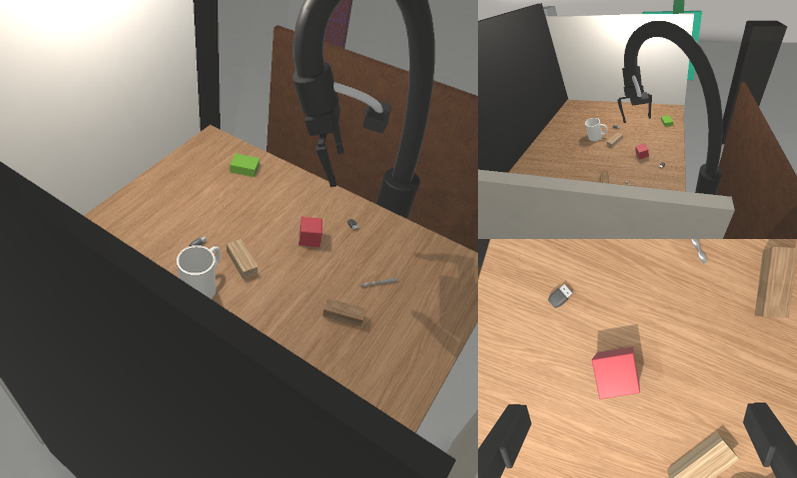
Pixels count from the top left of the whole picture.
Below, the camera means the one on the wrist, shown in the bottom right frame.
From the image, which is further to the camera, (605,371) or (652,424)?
(652,424)

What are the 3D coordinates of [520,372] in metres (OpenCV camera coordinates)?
(-0.151, 0.018, 0.353)

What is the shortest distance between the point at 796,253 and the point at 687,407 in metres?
0.222

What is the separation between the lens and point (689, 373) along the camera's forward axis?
356 mm

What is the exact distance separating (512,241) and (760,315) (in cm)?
30.7

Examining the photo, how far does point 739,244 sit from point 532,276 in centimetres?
25.3

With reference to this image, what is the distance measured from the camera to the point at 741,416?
0.369m

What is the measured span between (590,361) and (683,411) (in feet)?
0.455

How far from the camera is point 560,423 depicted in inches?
14.45

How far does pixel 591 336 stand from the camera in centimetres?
34.5

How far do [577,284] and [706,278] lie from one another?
157mm

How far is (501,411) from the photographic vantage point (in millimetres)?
363

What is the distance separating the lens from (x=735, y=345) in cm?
35.0

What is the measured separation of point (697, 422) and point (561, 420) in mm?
182

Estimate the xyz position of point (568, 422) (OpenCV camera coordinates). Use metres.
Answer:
(-0.091, 0.086, 0.367)

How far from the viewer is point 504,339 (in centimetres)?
34.4

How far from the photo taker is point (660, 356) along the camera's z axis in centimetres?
35.1

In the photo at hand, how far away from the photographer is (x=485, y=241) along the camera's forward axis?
41.5 centimetres

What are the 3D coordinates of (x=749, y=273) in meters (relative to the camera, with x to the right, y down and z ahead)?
(0.136, -0.103, 0.333)
